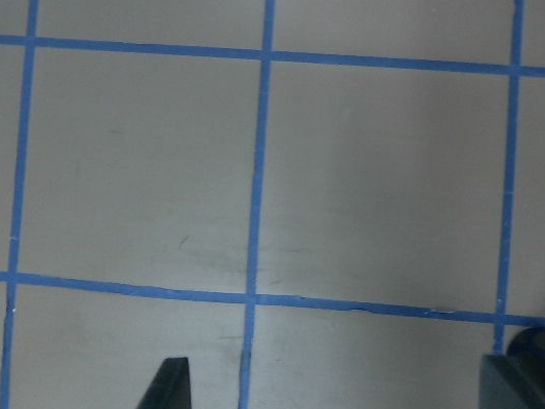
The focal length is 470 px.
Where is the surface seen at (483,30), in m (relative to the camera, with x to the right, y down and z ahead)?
(0.204, -0.169, 0.445)

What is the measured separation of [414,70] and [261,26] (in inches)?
6.13

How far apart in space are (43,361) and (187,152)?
25.5 centimetres

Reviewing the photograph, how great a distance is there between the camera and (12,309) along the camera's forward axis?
19.40 inches

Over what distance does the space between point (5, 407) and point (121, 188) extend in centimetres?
25.2

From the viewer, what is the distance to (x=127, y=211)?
480 mm

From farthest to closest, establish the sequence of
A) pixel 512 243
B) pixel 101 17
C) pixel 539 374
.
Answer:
1. pixel 101 17
2. pixel 512 243
3. pixel 539 374

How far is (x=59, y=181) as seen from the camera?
0.49 meters

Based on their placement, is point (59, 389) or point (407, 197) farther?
point (59, 389)

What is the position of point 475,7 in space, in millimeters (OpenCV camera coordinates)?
(197, -191, 445)

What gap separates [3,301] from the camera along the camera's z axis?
1.617ft

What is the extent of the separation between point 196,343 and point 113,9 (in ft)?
1.13

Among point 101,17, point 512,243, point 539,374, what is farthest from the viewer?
point 101,17

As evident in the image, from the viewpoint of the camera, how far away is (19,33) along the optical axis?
48.8 cm

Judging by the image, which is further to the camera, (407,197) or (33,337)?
(33,337)

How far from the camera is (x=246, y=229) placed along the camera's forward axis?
46.9 cm

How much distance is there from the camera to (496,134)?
445mm

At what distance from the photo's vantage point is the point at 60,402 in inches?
19.25

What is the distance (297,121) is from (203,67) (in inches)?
4.26

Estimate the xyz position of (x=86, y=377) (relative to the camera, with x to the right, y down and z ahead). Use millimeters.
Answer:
(-185, 173, 486)

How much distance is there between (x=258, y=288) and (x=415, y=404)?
0.618 ft

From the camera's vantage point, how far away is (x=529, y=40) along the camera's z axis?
44.1 centimetres
